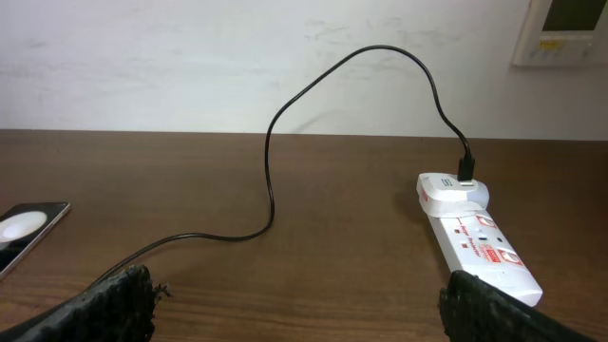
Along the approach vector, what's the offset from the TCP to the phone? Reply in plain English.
Approx. 0.250m.
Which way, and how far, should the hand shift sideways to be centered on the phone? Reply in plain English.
My estimate is 0.342m left.
